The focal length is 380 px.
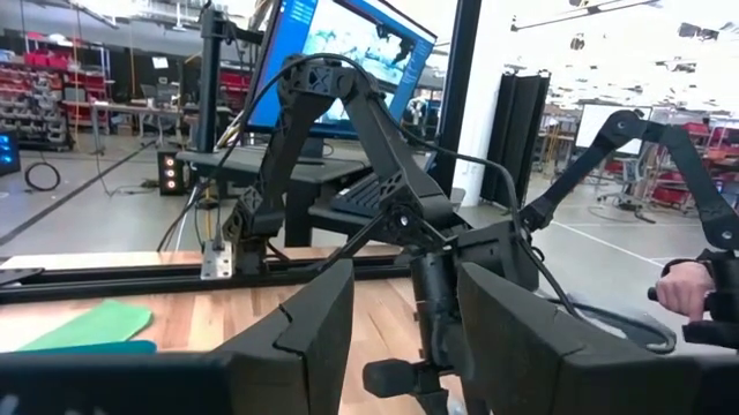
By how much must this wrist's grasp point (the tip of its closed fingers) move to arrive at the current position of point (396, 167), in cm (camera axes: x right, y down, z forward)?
(1.7, -6.8, 31.6)

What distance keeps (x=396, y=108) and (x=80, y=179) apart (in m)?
4.188

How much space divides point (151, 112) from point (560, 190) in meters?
5.278

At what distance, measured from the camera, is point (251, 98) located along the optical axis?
86.9 centimetres

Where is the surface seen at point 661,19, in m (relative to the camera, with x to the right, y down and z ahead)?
(3.435, -2.292, 4.409)

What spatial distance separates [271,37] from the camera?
822 millimetres

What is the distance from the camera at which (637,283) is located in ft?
9.269

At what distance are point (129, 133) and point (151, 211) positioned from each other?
2197mm

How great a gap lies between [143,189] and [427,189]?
4475mm

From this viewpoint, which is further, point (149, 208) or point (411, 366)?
point (149, 208)

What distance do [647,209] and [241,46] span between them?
19.338ft

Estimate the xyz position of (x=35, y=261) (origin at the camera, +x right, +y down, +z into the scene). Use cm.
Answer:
(-60.4, 9.0, 66.2)

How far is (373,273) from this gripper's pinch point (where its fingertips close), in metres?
0.648

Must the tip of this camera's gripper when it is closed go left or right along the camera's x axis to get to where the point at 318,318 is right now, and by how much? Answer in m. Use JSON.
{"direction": "left", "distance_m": 0.020}

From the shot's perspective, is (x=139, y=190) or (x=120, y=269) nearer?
(x=120, y=269)

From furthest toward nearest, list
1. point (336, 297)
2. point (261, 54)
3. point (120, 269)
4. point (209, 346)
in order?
1. point (261, 54)
2. point (120, 269)
3. point (209, 346)
4. point (336, 297)

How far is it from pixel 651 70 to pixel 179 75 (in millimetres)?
5976

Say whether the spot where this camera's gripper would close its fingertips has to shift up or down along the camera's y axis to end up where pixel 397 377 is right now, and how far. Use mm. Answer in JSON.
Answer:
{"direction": "down", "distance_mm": 147}

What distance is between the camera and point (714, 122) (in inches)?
181.50

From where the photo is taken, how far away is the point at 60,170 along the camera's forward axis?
424.7 centimetres

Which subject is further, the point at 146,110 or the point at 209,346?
the point at 146,110

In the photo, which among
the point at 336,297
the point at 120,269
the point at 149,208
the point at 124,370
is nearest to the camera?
the point at 124,370

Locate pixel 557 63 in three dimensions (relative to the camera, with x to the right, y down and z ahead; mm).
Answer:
(2384, -1905, 4802)

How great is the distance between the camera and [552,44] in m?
4.741

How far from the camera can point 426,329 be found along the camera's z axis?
39.1 cm

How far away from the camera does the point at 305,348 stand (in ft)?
0.194

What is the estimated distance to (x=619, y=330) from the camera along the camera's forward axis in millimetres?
839
